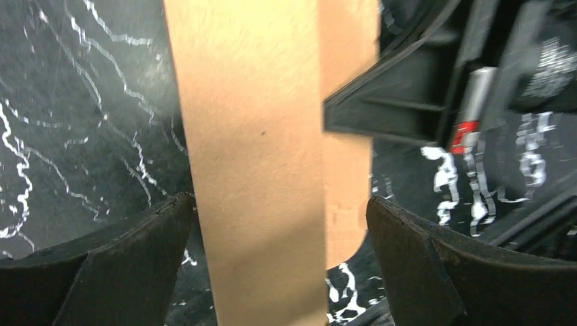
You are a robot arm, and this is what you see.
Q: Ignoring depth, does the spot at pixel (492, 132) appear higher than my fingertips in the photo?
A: Yes
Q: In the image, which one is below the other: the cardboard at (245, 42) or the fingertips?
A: The fingertips
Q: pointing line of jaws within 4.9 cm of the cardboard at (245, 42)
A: No
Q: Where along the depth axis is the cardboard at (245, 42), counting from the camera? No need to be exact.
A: 10 cm
